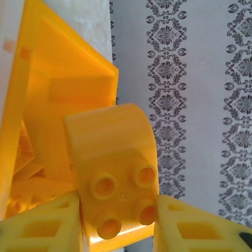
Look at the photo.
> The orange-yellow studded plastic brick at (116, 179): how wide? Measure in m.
Something like 0.029 m.
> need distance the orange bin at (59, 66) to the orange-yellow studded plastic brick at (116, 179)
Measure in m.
About 0.157 m, straight-line.
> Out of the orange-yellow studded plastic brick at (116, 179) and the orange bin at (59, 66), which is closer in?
The orange-yellow studded plastic brick is closest.
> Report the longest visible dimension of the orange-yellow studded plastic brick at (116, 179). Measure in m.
Approximately 0.054 m.
